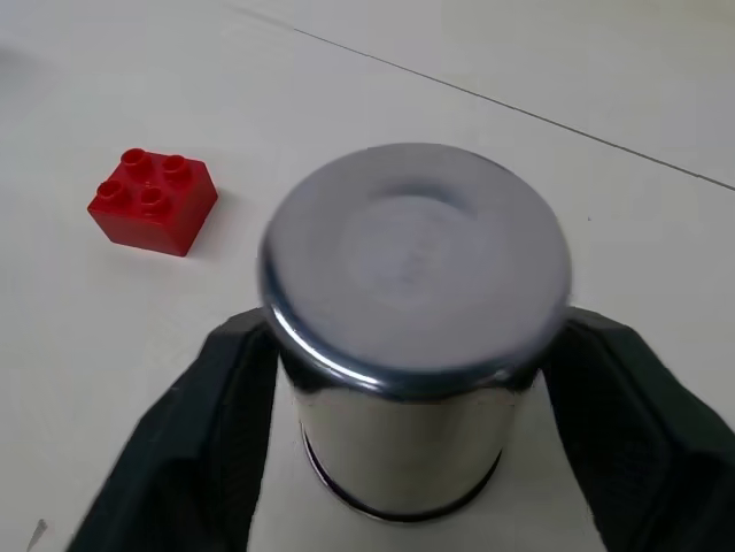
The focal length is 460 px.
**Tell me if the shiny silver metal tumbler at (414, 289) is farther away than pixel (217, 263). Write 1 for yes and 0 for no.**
0

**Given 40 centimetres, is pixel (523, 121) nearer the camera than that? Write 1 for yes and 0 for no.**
1

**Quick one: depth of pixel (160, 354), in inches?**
5.7 inches.

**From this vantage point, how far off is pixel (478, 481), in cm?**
9.6 centimetres.

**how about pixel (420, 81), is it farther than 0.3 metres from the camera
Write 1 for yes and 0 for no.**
0

